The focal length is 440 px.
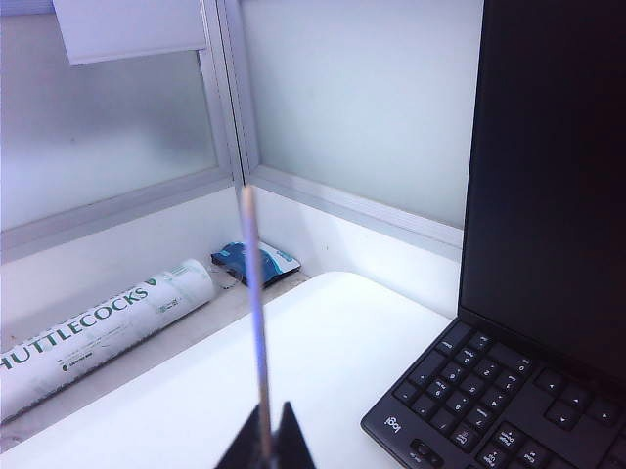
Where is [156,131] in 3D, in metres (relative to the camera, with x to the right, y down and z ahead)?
(-0.234, -0.149, 0.644)

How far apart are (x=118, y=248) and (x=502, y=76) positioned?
542 mm

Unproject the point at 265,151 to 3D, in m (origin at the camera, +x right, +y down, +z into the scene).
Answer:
(-0.084, -0.128, 0.692)

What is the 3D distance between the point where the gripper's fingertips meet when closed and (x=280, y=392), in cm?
33.0

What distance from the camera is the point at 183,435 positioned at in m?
0.387

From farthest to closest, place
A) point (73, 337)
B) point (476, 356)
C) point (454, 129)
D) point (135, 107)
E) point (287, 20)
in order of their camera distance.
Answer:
point (135, 107) > point (287, 20) > point (73, 337) > point (454, 129) > point (476, 356)

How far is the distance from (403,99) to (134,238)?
42.0 cm

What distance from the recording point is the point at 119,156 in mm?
620

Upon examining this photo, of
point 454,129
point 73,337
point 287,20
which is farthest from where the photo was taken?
point 287,20

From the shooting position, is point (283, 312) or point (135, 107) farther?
point (135, 107)

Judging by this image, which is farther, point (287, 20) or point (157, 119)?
point (157, 119)

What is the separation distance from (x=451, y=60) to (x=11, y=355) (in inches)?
21.23

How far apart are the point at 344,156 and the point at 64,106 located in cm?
35.7

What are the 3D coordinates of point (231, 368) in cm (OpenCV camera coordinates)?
(-8.9, 13.7, 45.3)

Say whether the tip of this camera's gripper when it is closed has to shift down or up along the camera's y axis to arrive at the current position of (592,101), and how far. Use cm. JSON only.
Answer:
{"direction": "up", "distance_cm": 11.8}

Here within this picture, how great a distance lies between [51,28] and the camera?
526 mm

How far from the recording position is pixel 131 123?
61.8 cm

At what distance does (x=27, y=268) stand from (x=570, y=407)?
59.9 cm

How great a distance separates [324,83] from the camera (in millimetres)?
545

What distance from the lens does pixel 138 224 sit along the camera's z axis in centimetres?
64.0

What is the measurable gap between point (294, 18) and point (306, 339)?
38.2 centimetres

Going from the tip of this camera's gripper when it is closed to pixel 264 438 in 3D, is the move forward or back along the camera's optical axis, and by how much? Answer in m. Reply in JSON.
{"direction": "back", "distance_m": 0.026}

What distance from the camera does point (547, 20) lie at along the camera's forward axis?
245 millimetres

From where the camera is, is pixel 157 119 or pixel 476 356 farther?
pixel 157 119

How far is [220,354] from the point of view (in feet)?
1.551

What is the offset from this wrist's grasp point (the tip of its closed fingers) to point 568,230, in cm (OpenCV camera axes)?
(16.5, -4.7, 16.8)

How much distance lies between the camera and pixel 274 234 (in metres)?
0.720
